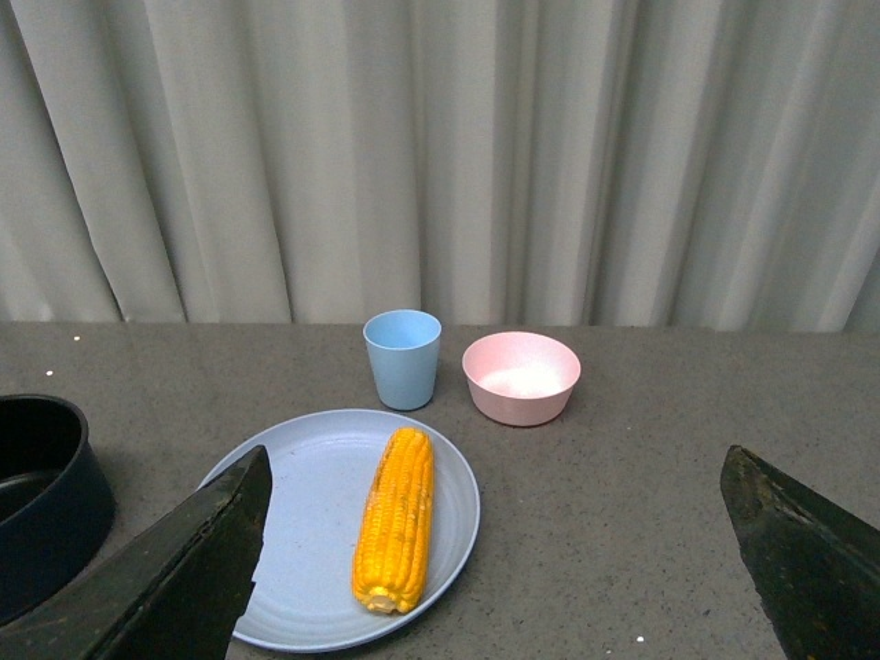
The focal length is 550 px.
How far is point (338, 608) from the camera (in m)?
0.37
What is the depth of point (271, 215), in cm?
66.0
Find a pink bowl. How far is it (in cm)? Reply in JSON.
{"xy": [524, 374], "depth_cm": 60.6}
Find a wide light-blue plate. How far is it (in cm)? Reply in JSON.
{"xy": [304, 611], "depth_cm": 36.8}
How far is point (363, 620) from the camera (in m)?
0.36
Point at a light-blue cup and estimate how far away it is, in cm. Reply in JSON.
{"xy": [402, 337], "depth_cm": 58.0}
